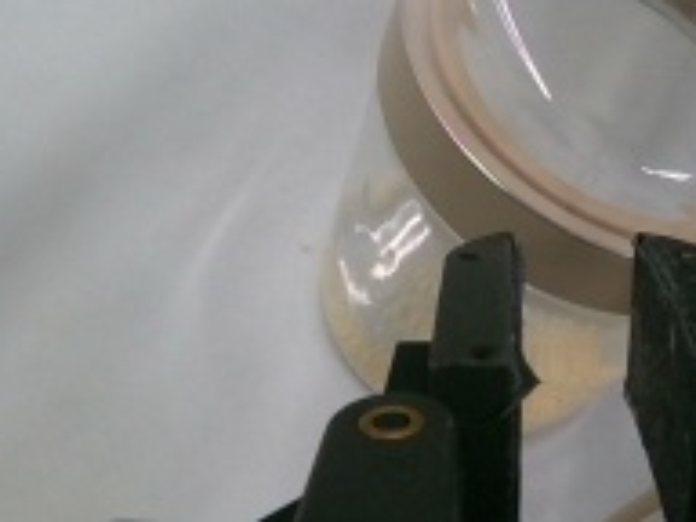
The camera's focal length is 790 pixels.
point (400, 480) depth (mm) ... 65
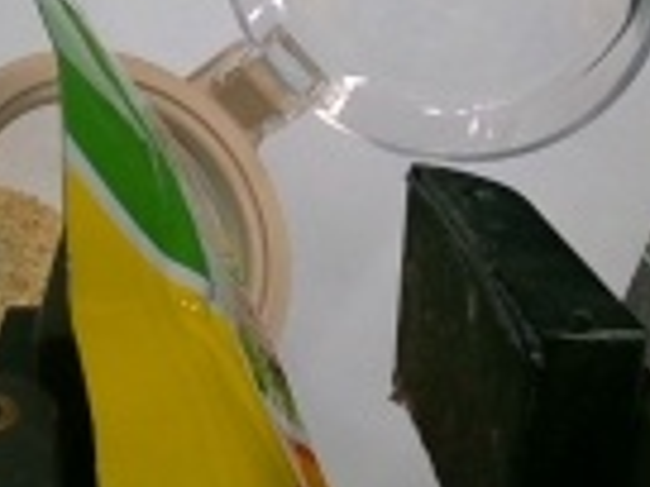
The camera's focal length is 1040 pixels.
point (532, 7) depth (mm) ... 189
